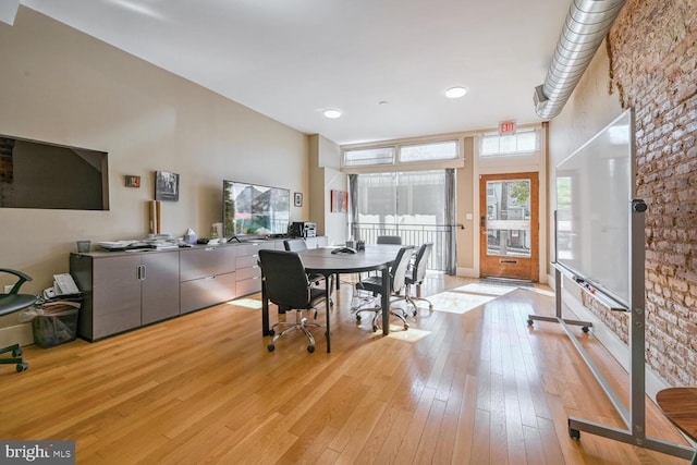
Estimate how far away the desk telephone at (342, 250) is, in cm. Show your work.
Edge pixels: (331, 251), (357, 251)
Physical size parallel to the image plane ≈ 31.6 cm
Size in the image = 357 - 331 = 26 px
Focal length ≈ 300 px
Distance = focal length × physical size / size in the image = 300 × 31.6 / 26 = 364.6 cm
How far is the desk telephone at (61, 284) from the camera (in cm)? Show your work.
Edge pixels: (42, 293), (79, 289)
Physical size parallel to the image plane ≈ 33.9 cm
Size in the image = √((79 - 42)² + (293 - 289)²) = 37 px
Distance = focal length × physical size / size in the image = 300 × 33.9 / 37 = 274.9 cm
